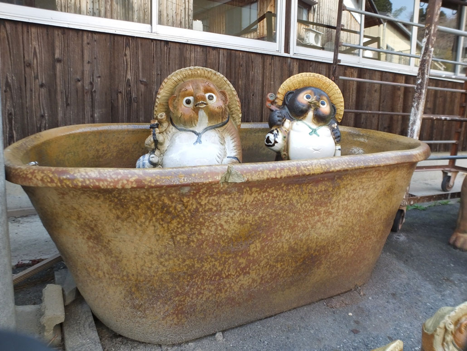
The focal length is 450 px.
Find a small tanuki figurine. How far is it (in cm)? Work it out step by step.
Pixel: (194, 121)
Opposite edges: (167, 166), (221, 74)
Apparent size = sqrt((221 - 167)^2 + (166 - 74)^2) = 107 px
Real size ≈ 41.6 cm
Distance = focal length * real size / apparent size = 450 * 41.6 / 107 = 175.0 cm
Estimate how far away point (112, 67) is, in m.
2.41
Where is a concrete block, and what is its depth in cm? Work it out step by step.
Pixel: (52, 313)
Opposite edges: (52, 284), (52, 344)
Apparent size = 344 - 284 = 60 px
Real size ≈ 20.4 cm
Distance = focal length * real size / apparent size = 450 * 20.4 / 60 = 153.0 cm
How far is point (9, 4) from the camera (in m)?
2.11
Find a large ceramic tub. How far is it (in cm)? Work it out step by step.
Pixel: (211, 225)
Opposite edges: (47, 225), (390, 222)
Apparent size = sqrt((390 - 47)^2 + (225 - 222)^2) = 343 px
Real size ≈ 115.1 cm
Distance = focal length * real size / apparent size = 450 * 115.1 / 343 = 151.0 cm
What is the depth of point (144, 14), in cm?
250.5
